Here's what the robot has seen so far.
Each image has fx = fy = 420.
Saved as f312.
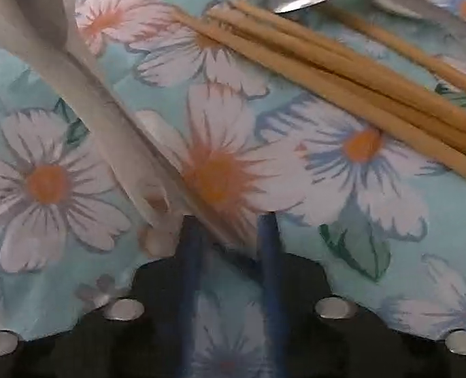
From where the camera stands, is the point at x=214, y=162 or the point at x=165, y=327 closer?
The point at x=165, y=327.

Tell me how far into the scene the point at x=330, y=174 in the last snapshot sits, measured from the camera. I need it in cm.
Approximately 12.5 cm.

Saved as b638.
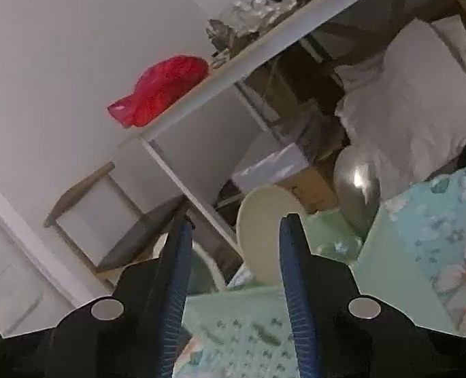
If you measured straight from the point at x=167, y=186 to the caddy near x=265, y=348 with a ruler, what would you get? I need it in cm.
Approximately 175.7 cm.

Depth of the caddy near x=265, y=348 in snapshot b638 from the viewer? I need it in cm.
Approximately 25.5 cm.

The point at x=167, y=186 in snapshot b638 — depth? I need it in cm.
Approximately 197.7 cm.

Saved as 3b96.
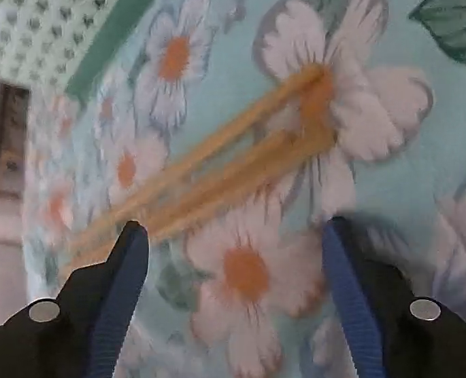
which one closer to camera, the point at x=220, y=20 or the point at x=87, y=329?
The point at x=87, y=329.

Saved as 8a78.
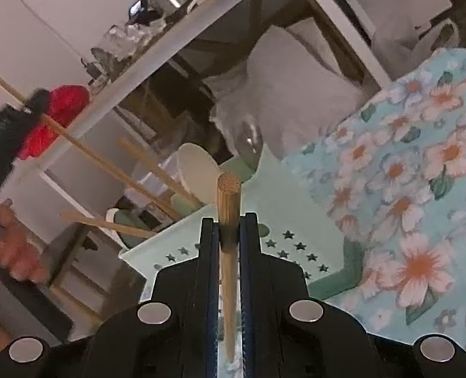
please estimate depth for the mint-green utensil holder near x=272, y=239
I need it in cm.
Approximately 33.7 cm.

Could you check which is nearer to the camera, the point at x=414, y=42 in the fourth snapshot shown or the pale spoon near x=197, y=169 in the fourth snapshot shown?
The pale spoon near x=197, y=169 in the fourth snapshot shown.

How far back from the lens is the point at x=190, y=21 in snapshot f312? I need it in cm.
Approximately 16.5 cm.

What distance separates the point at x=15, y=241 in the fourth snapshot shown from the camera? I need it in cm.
Approximately 26.0 cm.

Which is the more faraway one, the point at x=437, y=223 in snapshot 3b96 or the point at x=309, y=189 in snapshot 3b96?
The point at x=309, y=189 in snapshot 3b96.

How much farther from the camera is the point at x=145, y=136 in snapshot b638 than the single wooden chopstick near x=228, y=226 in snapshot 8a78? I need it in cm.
119.6 cm.

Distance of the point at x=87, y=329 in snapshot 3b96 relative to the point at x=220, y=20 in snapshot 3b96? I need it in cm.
Approximately 12.9 cm.

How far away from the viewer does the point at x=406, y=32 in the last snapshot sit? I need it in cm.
Approximately 142.4 cm.

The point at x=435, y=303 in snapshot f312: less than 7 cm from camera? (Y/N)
N.

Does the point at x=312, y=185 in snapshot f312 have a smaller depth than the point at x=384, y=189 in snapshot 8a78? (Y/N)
Y.

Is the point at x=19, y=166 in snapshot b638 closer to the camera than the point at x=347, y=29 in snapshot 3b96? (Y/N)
N.

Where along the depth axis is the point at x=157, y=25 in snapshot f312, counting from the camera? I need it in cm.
Approximately 16.4 cm.

